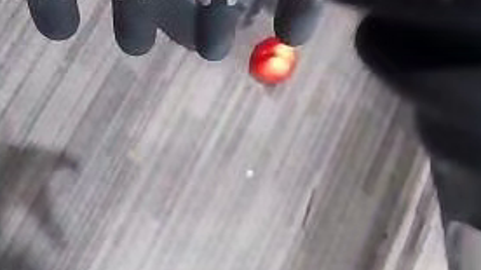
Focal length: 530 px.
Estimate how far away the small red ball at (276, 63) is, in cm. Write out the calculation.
Actual span ≈ 6.0 cm
Endpoints: (253, 52), (293, 72)
Span in the image = √((293 - 253)² + (72 - 52)²) = 45 px
Depth = focal length × actual span / span in the image = 530 × 6.0 / 45 = 70.7 cm
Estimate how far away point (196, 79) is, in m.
0.697
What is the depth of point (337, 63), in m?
0.799
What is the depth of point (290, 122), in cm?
76.2
